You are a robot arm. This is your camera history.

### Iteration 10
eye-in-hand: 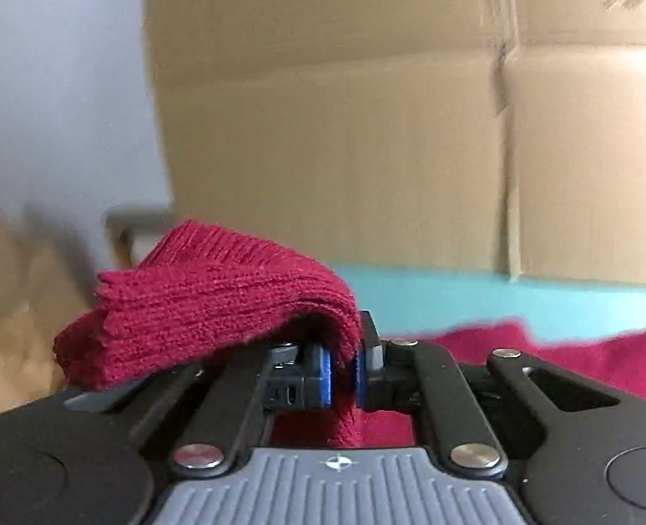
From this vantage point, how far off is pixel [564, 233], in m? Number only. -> 0.453
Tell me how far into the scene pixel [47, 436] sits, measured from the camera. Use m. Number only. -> 0.058

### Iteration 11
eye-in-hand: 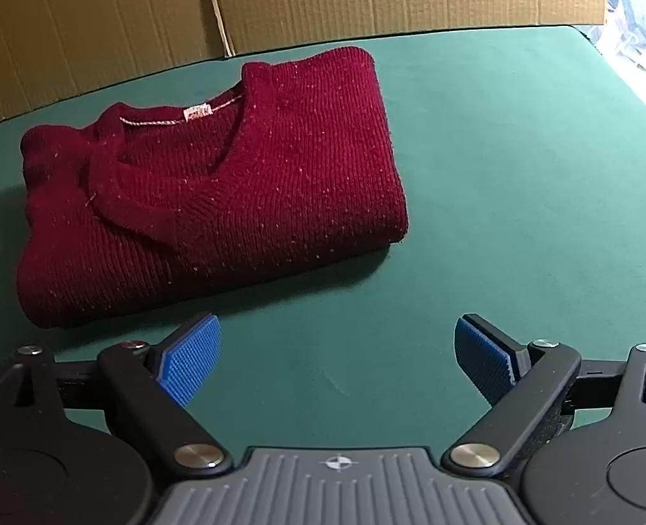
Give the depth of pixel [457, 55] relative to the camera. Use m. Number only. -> 0.450
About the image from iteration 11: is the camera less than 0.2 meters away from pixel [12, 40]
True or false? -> False.
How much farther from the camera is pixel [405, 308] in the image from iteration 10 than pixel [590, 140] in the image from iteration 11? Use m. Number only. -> 0.122
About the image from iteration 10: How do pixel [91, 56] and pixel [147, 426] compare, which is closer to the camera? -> pixel [147, 426]
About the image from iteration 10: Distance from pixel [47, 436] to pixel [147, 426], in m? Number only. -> 0.016
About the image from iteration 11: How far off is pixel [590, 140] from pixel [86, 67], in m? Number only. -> 0.542
